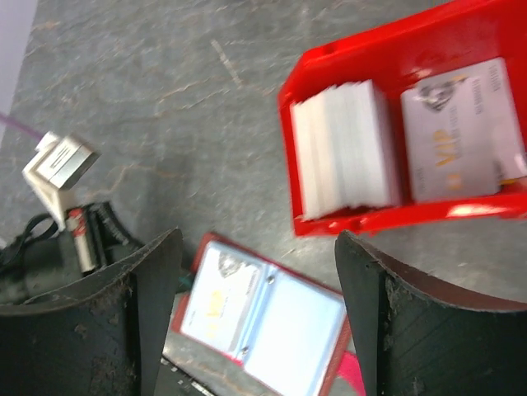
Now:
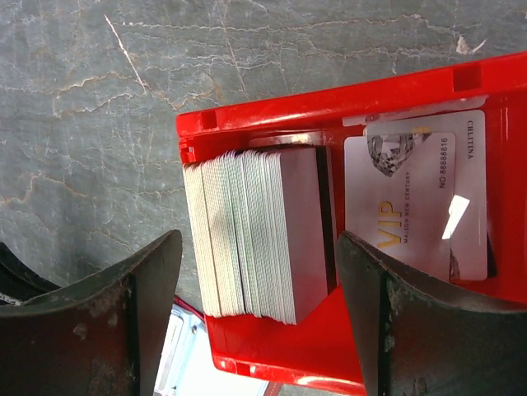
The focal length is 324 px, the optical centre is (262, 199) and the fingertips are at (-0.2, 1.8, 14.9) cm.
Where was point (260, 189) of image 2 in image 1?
[356, 107]
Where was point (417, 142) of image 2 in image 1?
[457, 85]
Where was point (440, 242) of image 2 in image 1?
[486, 153]
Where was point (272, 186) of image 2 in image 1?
[364, 103]
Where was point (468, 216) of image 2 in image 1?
[503, 131]
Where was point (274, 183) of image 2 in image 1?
[366, 101]
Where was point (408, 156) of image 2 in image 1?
[451, 96]
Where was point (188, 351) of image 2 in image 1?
[264, 303]
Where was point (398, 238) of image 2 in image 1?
[453, 155]
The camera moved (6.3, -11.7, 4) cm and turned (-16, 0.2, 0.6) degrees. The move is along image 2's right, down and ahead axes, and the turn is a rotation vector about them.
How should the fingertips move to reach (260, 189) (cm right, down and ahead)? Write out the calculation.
Match in image 1: (356, 107)
Lens distortion: small
With the camera's turn undone = (356, 107) rotated by (16, -0.2, -0.6) degrees = (366, -3)
Disparity in y = -3 − 189 = -192 px
Pixels from centre = -3 − 199 = -202 px
Depth = (focal length × move down − pixels from centre × move ahead) ÷ disparity = (324 × (-11.7) − (-202) × 4) ÷ (-192) = (-3790.8 − (-808)) ÷ (-192) = -2982.8 ÷ (-192) = 15.5 cm
Right of the camera = (x − centre x) × depth ÷ focal length = (260 − 262) × 15.5 ÷ 324 = -0.1 cm
Down from the camera = (y − centre y) × depth ÷ focal length = (189 − 199) × 15.5 ÷ 324 = -0.5 cm
From the fingertips = (right, down, depth) − fingertips = (-0.1, -0.5, 15.5) − (-0.2, 1.8, 14.9) = (0.1, -2.3, 0.6) cm
If I closed now, would that point be between the fingertips? no
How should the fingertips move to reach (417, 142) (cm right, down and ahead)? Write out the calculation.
Match in image 1: (457, 85)
Lens distortion: small
With the camera's turn undone = (457, 85) rotated by (16, -0.2, -0.6) degrees = (484, -33)
Disparity in y = -33 − 142 = -175 px
Pixels from centre = -33 − 199 = -232 px
Depth = (focal length × move down − pixels from centre × move ahead) ÷ disparity = (324 × (-11.7) − (-232) × 4) ÷ (-175) = (-3790.8 − (-928)) ÷ (-175) = -2862.8 ÷ (-175) = 16.4 cm
Right of the camera = (x − centre x) × depth ÷ focal length = (417 − 262) × 16.4 ÷ 324 = 7.8 cm
Down from the camera = (y − centre y) × depth ÷ focal length = (142 − 199) × 16.4 ÷ 324 = -2.9 cm
From the fingertips = (right, down, depth) − fingertips = (7.8, -2.9, 16.4) − (-0.2, 1.8, 14.9) = (8.0, -4.7, 1.5) cm
If I closed now, would that point be between the fingertips? no
